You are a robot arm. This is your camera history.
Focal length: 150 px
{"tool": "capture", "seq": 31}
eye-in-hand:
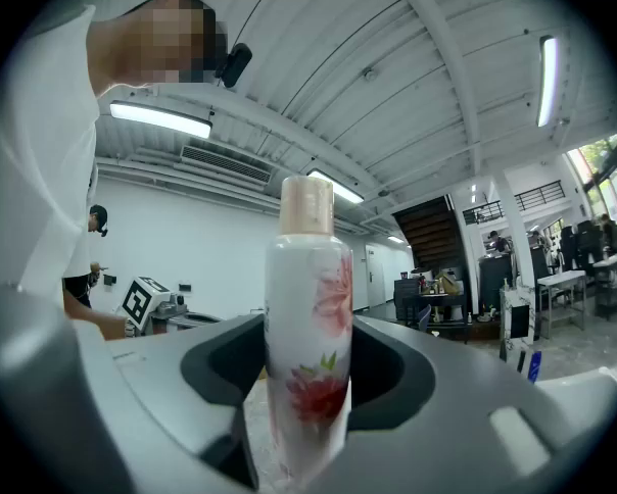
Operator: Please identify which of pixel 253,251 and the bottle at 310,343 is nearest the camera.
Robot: The bottle at 310,343.
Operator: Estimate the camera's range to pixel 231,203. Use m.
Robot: 2.45 metres.
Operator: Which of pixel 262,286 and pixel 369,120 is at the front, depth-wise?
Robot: Pixel 369,120.
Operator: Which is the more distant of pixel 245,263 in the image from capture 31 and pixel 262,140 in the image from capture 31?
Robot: Pixel 245,263 in the image from capture 31.
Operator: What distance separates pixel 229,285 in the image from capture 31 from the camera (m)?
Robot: 2.28 metres.
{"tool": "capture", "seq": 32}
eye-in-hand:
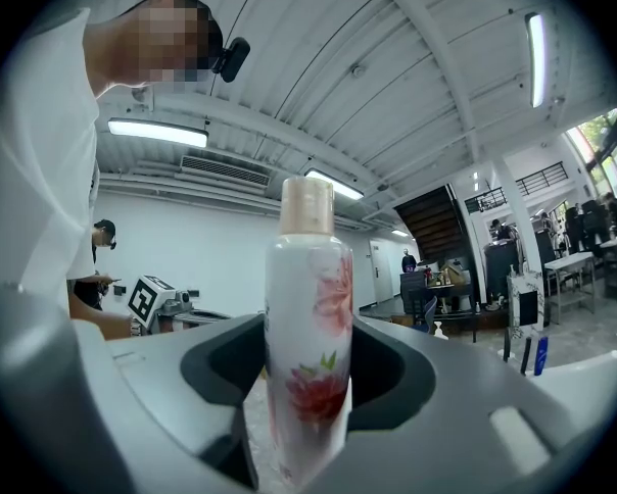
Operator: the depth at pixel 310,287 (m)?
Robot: 0.08 metres.
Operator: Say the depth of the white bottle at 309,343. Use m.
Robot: 0.08 metres.
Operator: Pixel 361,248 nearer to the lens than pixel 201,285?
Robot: No.
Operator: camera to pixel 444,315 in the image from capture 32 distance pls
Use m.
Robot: 1.90 metres.
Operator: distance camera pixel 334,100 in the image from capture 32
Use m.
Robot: 1.21 metres.
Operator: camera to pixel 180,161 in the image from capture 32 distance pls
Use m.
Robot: 1.70 metres.
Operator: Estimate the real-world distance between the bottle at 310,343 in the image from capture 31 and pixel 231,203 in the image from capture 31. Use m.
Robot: 2.84 metres.
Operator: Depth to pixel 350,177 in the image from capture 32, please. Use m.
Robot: 2.53 metres.
